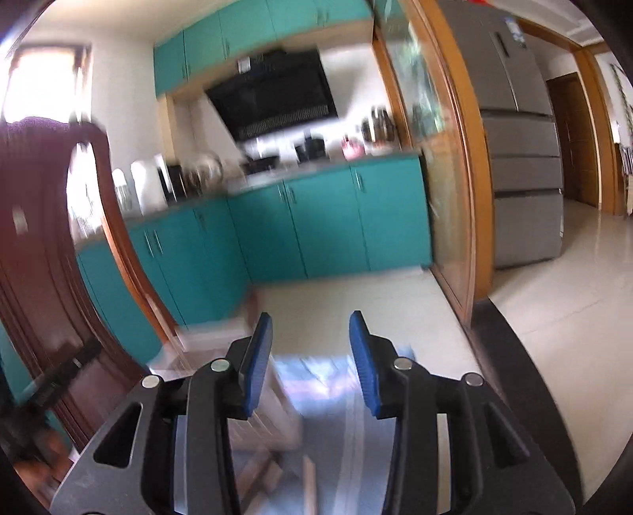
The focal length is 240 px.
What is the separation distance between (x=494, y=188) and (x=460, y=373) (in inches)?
40.27

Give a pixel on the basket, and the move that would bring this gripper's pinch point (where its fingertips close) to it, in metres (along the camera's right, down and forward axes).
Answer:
(271, 422), offset (-0.051, 0.164, 0.115)

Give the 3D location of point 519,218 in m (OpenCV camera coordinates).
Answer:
(1.253, -0.239, 1.073)

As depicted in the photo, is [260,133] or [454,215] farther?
[260,133]

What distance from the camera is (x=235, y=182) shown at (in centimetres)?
173.6

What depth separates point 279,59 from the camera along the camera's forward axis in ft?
4.185

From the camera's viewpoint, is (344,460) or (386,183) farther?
(386,183)

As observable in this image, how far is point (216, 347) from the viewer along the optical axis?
28.3 cm

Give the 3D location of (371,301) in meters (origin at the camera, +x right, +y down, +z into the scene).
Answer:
(0.331, 0.252, 1.356)

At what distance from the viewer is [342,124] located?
169.6 cm

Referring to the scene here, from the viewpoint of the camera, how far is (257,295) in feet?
5.698

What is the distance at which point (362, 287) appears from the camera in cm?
152.7

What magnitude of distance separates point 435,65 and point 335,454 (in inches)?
45.50

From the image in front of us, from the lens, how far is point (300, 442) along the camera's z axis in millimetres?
253

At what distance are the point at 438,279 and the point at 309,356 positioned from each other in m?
0.883

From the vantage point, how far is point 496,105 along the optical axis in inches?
34.95

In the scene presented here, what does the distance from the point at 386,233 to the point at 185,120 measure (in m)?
1.983

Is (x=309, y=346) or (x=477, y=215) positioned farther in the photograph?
(x=309, y=346)
